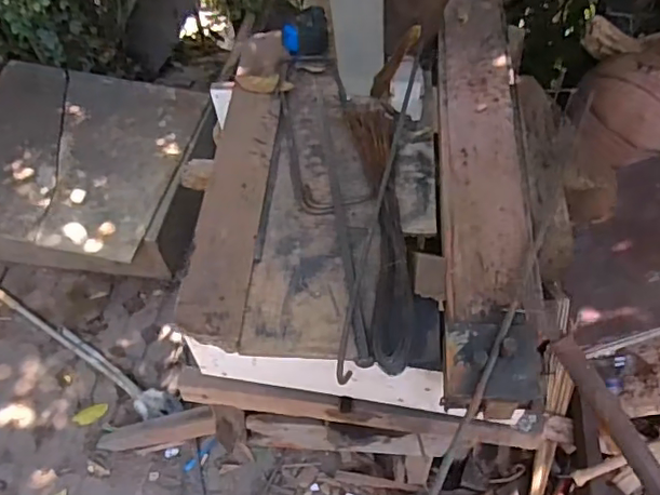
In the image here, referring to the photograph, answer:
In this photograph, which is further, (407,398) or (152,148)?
(152,148)

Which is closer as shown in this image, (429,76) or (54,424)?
(429,76)

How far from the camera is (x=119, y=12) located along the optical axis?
1.778m

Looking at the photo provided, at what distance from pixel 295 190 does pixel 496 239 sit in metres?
0.295

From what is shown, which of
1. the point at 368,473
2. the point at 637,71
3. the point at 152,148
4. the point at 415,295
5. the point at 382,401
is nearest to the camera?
the point at 415,295

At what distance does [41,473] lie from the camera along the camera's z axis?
1370mm

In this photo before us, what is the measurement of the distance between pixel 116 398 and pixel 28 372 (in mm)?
235

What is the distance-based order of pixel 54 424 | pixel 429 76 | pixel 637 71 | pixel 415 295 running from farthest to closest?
pixel 54 424
pixel 637 71
pixel 429 76
pixel 415 295

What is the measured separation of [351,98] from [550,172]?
337mm

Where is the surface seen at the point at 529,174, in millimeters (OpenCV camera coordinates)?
(271, -96, 810)

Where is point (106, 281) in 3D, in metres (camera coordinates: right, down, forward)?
(-0.593, 0.099, 1.667)

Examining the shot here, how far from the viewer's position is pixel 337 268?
2.546 ft

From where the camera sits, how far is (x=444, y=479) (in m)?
1.190

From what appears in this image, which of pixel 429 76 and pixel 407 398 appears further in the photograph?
pixel 429 76

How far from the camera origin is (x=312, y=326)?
2.384 ft

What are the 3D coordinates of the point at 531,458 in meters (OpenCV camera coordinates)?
(0.400, 0.417, 1.119)

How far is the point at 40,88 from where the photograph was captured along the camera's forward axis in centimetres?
179.7

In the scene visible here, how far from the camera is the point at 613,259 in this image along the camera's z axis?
1017 mm

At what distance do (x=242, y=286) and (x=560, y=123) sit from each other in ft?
1.643

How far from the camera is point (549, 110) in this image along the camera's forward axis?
0.878 metres

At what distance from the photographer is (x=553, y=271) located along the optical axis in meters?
0.754

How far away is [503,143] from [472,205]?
0.132m

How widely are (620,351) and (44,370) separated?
131.9 cm
